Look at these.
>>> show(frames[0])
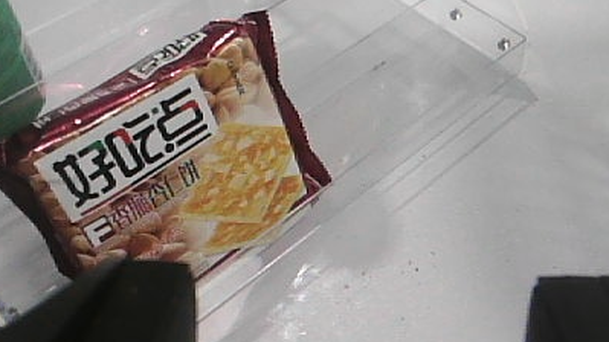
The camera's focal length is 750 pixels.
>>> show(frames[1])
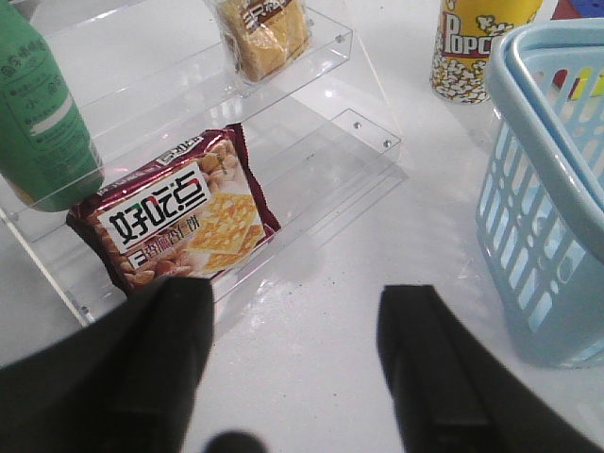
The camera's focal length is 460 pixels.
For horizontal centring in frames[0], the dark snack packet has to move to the right.
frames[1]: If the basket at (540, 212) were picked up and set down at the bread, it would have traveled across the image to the left.
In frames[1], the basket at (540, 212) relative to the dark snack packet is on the right.
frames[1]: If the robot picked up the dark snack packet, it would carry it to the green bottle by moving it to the left in the frame.
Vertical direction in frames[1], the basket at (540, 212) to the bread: up.
